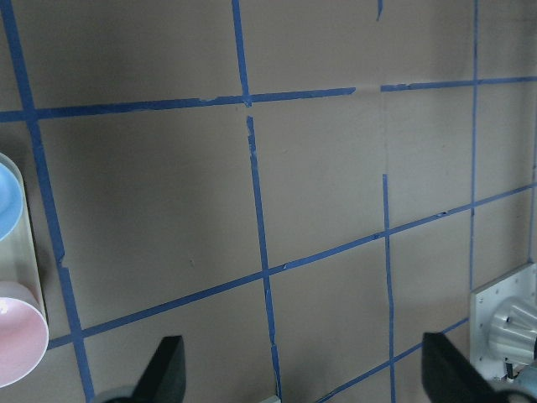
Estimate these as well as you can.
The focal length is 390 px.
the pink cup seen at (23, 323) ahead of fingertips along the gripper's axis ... 8.2 inches
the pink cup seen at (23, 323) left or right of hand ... left
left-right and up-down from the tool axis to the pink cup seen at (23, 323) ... 10.1 inches to the left; 3.3 inches down
